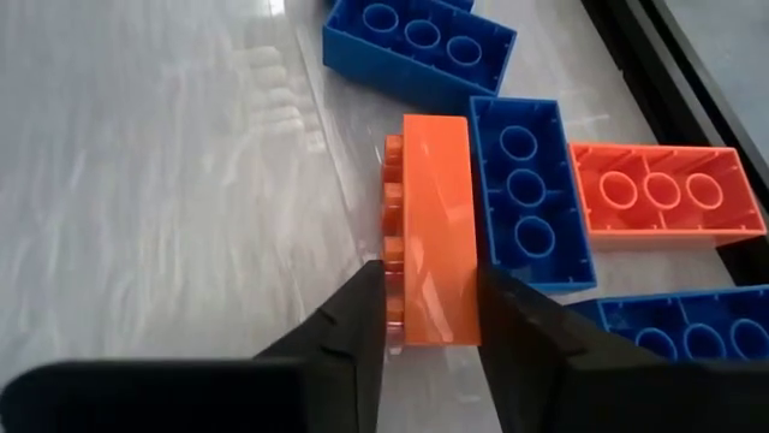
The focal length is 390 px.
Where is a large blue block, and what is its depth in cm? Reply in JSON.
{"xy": [532, 226], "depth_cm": 12.1}
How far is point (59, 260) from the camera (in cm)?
12.0
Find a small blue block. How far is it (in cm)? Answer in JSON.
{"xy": [701, 325], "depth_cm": 11.6}
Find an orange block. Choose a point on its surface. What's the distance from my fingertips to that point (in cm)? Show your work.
Where the fingertips would meet: at (420, 281), depth ≈ 10.9 cm
Orange block: at (666, 194), depth ≈ 13.3 cm
Forward = object depth − fingertip depth = 13.3 − 10.9 = 2.4 cm
Right of the fingertips ≈ 8.6 cm
Down from the fingertips ≈ -2.6 cm
Total distance = √(forward² + right² + down²) = √(2.4² + 8.6² + (-2.6)²) = 9.3 cm
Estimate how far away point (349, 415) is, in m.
0.062
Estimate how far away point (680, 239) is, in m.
0.132
